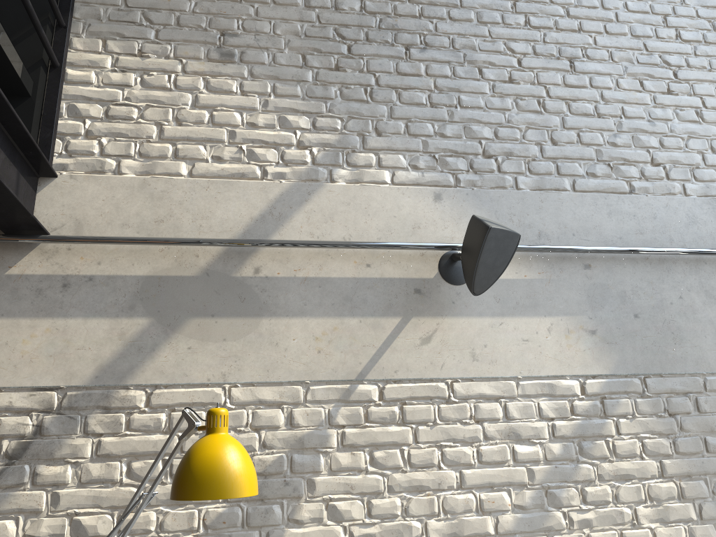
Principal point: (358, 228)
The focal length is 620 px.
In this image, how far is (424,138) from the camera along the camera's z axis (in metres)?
2.66

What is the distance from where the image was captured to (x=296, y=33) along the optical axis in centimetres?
271

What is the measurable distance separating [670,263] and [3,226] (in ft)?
8.62

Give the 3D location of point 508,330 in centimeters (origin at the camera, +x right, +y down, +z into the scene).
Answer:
(59, 40, 243)

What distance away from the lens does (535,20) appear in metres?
2.98

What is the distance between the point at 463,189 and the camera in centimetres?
260

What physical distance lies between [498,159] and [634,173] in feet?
2.14

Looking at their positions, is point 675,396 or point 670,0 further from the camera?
point 670,0

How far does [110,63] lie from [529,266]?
6.22ft

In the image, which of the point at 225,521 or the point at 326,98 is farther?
the point at 326,98

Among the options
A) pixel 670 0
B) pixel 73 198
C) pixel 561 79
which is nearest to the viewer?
pixel 73 198

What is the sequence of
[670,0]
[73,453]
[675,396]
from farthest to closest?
[670,0]
[675,396]
[73,453]

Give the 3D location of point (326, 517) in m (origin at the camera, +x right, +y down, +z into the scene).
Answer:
(-0.11, 0.98, 2.10)

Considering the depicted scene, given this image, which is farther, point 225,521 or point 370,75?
point 370,75

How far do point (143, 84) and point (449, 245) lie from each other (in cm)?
139

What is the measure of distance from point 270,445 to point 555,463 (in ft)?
3.46

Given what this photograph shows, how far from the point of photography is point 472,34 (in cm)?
288

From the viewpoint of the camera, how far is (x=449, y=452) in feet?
7.33

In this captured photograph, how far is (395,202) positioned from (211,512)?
131cm

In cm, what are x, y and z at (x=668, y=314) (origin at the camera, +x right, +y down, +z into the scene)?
(130, 36, 258)

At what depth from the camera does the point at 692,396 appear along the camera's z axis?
2488 mm

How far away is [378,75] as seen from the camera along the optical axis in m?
2.72

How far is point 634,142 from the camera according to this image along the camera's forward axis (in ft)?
9.36
